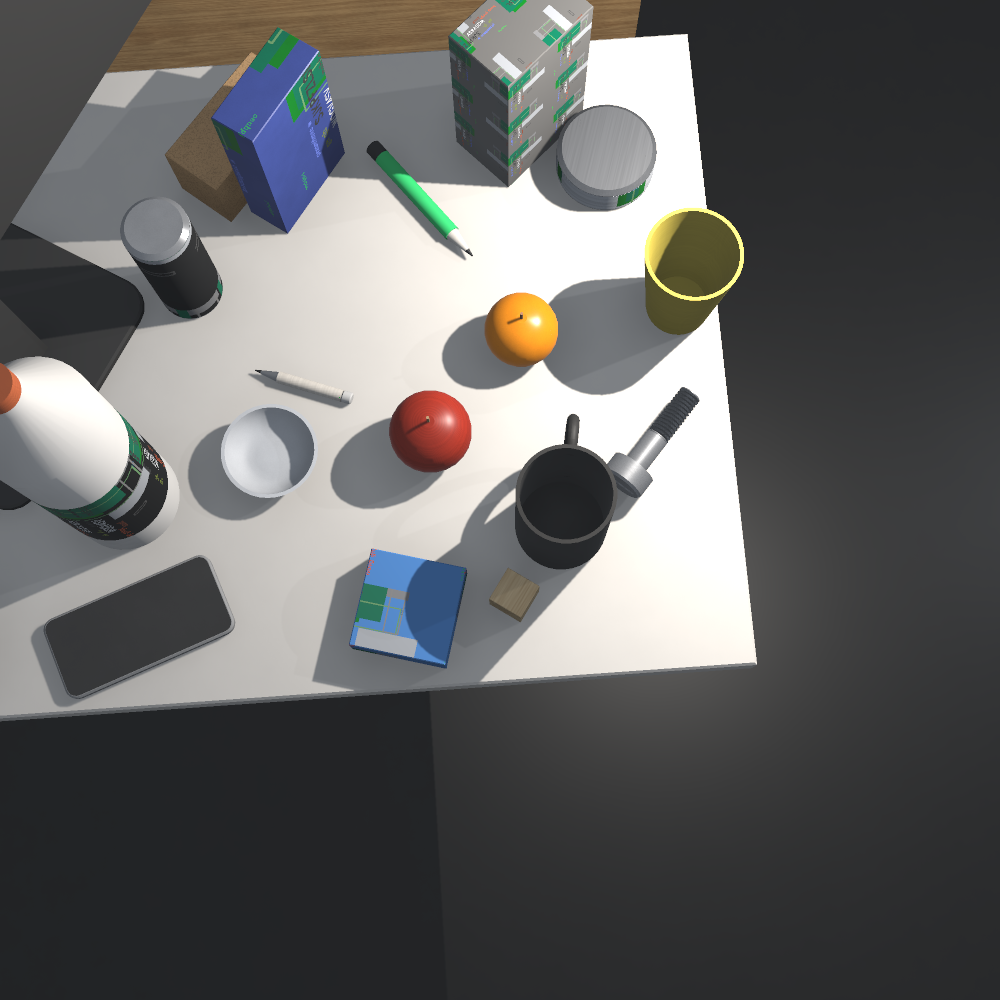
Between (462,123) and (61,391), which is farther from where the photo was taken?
(462,123)

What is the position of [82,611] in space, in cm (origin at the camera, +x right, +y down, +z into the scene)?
(-33.6, 9.0, 111.2)

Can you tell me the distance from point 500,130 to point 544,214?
10.4 centimetres

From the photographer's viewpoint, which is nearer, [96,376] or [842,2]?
[96,376]

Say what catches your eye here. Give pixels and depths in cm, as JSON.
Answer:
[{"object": "box", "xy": [280, 130], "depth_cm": 106.1}, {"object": "pen", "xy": [309, 386], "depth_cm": 115.1}]

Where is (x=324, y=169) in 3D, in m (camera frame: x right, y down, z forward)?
(-0.151, -0.284, 1.185)

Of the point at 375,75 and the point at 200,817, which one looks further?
the point at 200,817

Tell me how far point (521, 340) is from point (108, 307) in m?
0.354

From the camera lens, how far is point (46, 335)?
3.813 ft

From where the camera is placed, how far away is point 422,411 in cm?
109.2

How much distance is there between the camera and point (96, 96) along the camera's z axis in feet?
4.008

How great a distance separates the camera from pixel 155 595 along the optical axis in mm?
1115

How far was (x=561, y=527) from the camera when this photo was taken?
112.9 centimetres

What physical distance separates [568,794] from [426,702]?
238 millimetres

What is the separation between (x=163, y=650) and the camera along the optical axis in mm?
1105

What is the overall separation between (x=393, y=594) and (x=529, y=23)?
0.451 metres

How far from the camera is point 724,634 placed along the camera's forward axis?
1.113 meters

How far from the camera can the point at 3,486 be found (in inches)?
44.63
